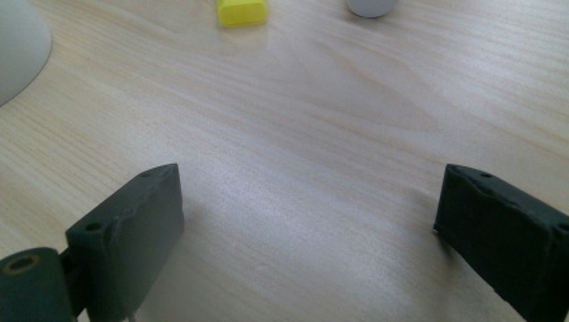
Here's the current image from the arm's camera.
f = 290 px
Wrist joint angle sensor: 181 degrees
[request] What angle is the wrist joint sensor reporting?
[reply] 181 degrees
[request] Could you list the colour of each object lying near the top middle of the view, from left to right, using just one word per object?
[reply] Yellow, grey
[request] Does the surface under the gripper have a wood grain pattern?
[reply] Yes, the surface shows a light wood grain.
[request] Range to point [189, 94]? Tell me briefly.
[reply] I'd say 12.6 cm.
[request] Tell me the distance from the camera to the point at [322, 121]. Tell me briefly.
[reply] Its depth is about 11.9 cm.
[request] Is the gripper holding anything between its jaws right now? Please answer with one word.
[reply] No
